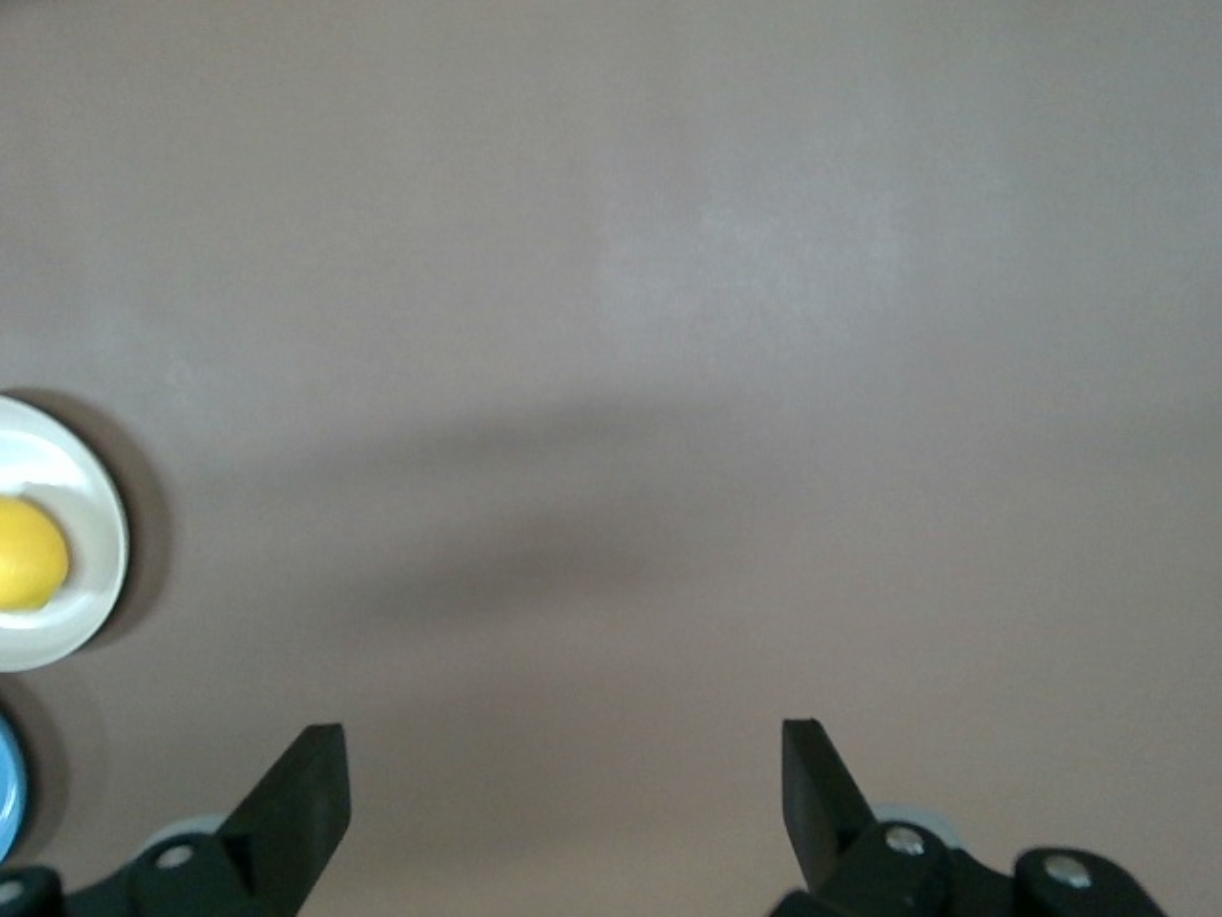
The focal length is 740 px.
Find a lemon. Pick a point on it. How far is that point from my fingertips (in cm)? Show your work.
Where the fingertips would meet: at (566, 730), depth ≈ 16.4 cm
Lemon: at (29, 554), depth ≈ 49.2 cm
Forward = object depth − fingertip depth = 49.2 − 16.4 = 32.8 cm
Right of the fingertips ≈ -38.3 cm
Down from the fingertips ≈ 0.3 cm
Distance = √(forward² + right² + down²) = √(32.8² + (-38.3)² + 0.3²) = 50.4 cm
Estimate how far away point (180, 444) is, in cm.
51.3
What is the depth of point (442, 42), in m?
0.465
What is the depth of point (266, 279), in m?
0.493
